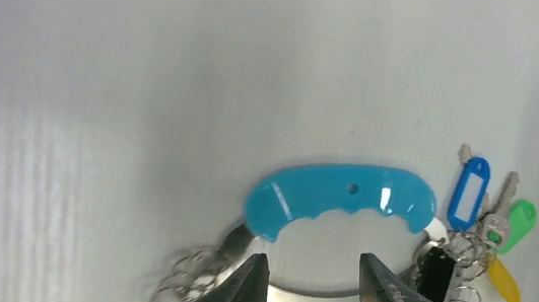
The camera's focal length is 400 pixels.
Prompt: With image rows numbered from the top starting at zero, is the row number of the yellow-tagged key near (501, 280) smaller than that of the green-tagged key near (522, 219)?
Response: no

Prompt: If the green-tagged key near (522, 219) were removed, would the number of items to the right of the gripper, from the camera's view, go down?
Response: yes

